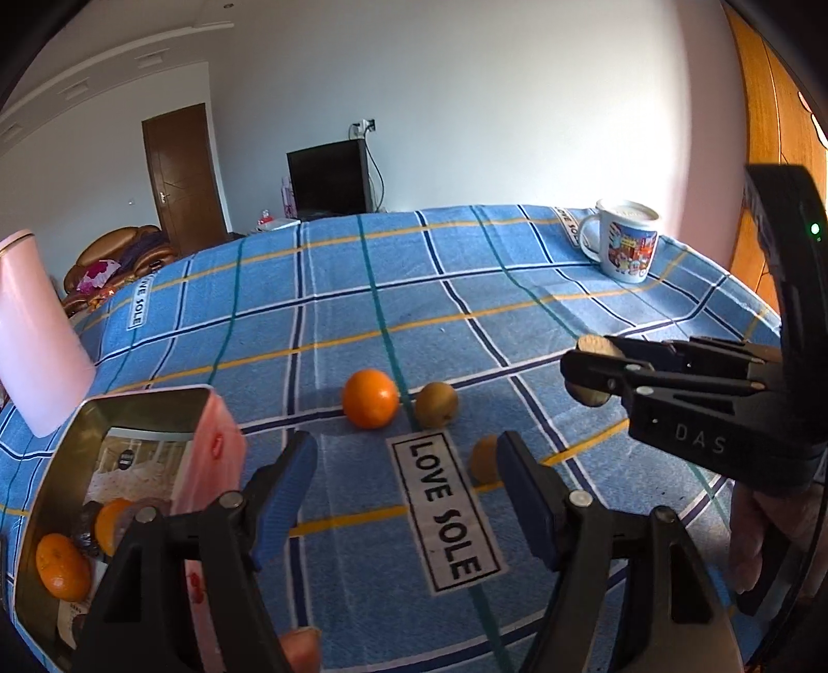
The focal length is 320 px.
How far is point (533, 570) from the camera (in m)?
0.112
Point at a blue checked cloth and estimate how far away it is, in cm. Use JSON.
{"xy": [470, 297], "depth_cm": 30.7}
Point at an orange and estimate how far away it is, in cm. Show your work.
Pixel: (369, 393)
Edge pixels: (370, 369), (370, 428)
Apparent span = 428 - 369 = 59 px
Physical span ~ 3.5 cm
Distance = focal length * physical span / apparent span = 320 * 3.5 / 59 = 19.0 cm
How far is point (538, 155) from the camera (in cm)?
94.0
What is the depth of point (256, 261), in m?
0.337
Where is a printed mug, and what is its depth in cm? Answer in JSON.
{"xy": [625, 237], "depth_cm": 30.4}
